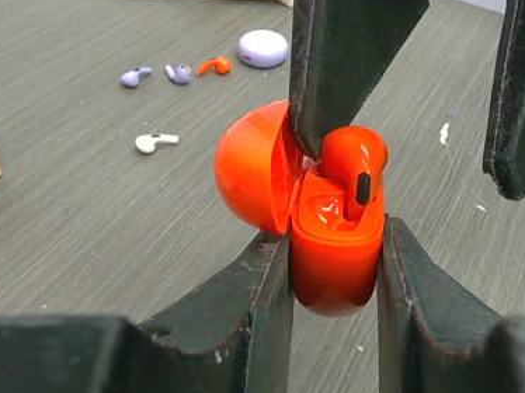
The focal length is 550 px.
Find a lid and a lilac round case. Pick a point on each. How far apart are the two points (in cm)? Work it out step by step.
Lid: pixel (258, 162), depth ~ 11.4 cm
Lilac round case: pixel (261, 47), depth ~ 52.8 cm
Gap across the image ~ 12.6 cm
Depth gap = 52.8 - 11.4 = 41.4 cm
Distance = sqrt(gap across the image**2 + depth gap**2) = sqrt(12.6**2 + 41.4**2) = 43.3 cm
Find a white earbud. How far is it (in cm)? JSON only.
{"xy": [146, 142], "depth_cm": 42.8}
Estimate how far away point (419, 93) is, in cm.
53.5
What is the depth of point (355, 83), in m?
0.144
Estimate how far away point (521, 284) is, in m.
0.374
